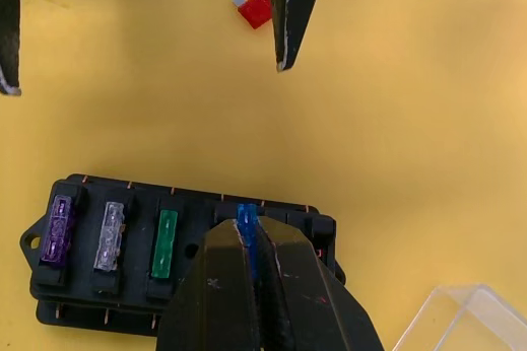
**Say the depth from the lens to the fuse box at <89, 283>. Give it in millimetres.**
125 mm

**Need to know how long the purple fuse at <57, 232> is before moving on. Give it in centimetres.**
2.1 cm

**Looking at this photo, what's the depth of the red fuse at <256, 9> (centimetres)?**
18.6 cm

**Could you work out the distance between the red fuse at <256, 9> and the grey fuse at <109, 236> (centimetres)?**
12.8 cm

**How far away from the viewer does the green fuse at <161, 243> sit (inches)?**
5.0 in

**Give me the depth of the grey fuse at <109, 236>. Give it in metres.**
0.126 m

